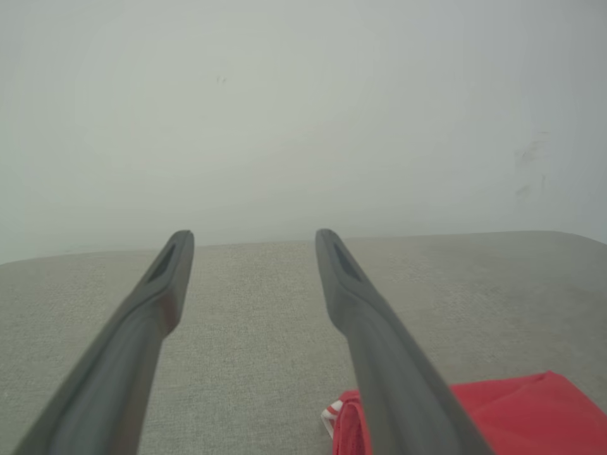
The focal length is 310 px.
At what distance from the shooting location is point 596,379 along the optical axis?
0.298 metres

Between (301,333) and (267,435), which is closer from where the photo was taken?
(267,435)

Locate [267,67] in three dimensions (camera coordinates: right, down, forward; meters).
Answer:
(-0.067, -0.302, 0.571)

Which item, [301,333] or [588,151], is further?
[588,151]

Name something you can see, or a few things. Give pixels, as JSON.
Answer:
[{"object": "garment", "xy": [527, 417]}]

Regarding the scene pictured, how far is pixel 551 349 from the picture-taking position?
32.7 centimetres

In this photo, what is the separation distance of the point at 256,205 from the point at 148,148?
0.816ft

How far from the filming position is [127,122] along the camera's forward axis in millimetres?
547

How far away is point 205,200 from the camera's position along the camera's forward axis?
643 millimetres

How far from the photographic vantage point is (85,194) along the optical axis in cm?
58.2

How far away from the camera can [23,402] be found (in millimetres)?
218

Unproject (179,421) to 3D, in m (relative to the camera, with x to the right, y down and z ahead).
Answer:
(-0.092, 0.145, 0.223)

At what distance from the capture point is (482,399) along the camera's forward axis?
9.95 inches

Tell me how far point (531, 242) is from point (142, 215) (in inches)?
29.02

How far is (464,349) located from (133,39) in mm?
661

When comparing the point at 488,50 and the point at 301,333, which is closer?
the point at 301,333

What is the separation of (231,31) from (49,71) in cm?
33.4

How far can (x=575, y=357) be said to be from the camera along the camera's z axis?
0.320 metres
